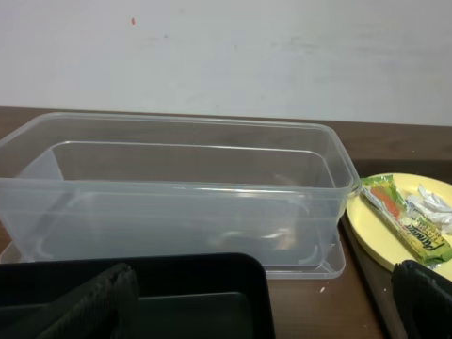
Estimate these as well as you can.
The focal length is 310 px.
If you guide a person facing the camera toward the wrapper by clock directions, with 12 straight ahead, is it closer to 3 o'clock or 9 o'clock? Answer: 9 o'clock
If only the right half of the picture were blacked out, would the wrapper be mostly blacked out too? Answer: yes
